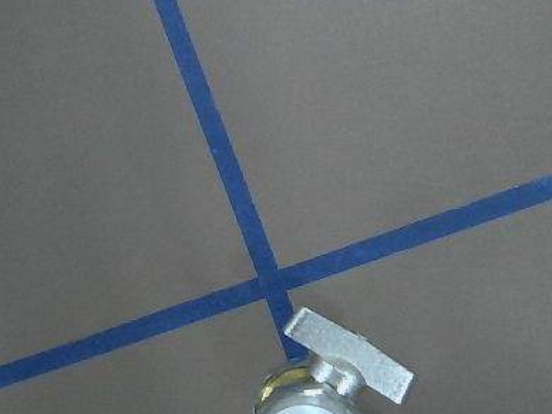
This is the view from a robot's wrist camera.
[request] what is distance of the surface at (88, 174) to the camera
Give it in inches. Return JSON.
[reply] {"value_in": 11.8}
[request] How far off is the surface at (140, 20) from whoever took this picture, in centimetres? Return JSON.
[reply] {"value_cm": 30.0}
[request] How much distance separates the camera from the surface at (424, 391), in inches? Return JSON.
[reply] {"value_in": 11.4}
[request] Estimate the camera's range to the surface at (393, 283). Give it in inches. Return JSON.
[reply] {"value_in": 11.5}
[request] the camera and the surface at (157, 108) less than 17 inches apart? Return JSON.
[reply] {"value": true}
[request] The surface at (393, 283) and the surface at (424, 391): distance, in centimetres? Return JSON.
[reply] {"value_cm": 4.8}
